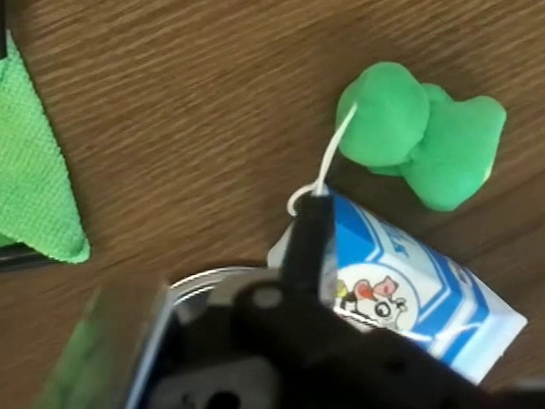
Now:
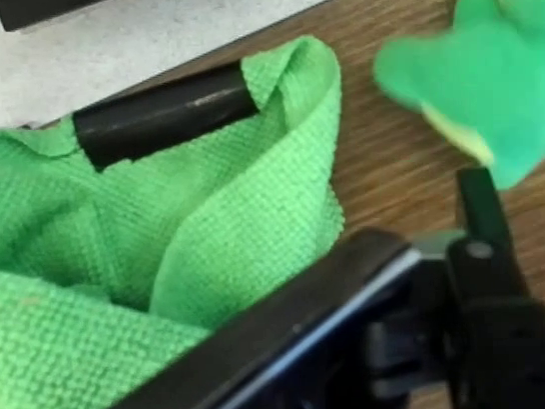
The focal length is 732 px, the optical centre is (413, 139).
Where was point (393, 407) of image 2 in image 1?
on the gripper
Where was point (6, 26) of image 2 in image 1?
out of view
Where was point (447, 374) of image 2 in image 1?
on the gripper
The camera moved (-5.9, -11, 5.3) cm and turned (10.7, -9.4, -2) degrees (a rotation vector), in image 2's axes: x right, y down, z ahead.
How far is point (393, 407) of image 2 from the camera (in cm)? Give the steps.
In image 1: it moves with the camera, so can't triangulate
Depth by eye ≈ 11.5 cm
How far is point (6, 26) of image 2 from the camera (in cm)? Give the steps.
In image 1: out of view, so can't triangulate
Depth by eye ≈ 91.3 cm
